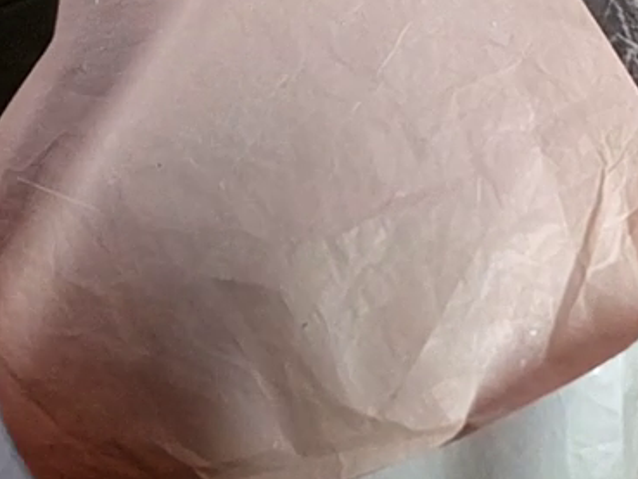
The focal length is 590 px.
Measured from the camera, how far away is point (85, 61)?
0.479 ft

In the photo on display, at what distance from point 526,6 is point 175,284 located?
93 mm

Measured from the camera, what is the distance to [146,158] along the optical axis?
130mm

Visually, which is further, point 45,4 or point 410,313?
point 410,313

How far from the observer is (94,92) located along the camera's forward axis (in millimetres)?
141

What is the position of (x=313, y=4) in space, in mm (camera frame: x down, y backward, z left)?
(-54, -129, 2)

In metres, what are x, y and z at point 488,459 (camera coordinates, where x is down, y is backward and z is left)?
(0.036, -0.090, -0.028)

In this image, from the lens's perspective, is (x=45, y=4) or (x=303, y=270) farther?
(x=303, y=270)

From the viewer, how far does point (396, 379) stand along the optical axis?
10.0 centimetres

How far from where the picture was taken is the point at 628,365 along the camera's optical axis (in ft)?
0.294

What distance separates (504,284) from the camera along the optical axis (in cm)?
10.0

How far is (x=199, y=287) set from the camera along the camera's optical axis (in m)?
0.116

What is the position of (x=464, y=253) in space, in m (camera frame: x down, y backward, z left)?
(0.002, -0.103, -0.026)

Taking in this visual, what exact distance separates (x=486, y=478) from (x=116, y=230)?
9.1 centimetres

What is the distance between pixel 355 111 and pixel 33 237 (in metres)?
0.082

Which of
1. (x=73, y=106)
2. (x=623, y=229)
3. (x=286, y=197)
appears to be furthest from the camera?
(x=73, y=106)

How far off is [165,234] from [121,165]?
23 mm

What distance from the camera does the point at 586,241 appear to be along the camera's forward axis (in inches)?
3.83

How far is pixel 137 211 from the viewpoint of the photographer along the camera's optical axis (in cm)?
12.6

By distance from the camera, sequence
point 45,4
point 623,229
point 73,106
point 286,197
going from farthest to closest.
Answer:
point 73,106 > point 286,197 > point 623,229 > point 45,4

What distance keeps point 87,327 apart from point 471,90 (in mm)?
93

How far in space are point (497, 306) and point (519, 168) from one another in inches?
1.02

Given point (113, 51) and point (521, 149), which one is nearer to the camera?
point (521, 149)
